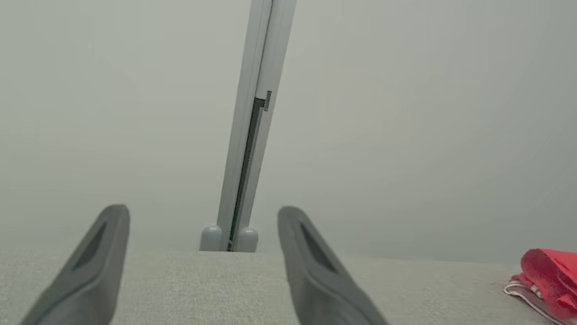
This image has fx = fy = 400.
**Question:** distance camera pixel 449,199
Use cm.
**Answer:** 86.7 cm

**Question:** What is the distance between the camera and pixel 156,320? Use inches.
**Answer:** 11.9 in

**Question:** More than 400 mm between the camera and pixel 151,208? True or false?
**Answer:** true

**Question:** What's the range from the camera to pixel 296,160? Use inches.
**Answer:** 29.6 in

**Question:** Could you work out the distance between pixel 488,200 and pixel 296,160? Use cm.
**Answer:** 42.7 cm

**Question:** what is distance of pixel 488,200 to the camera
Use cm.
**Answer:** 89.3 cm

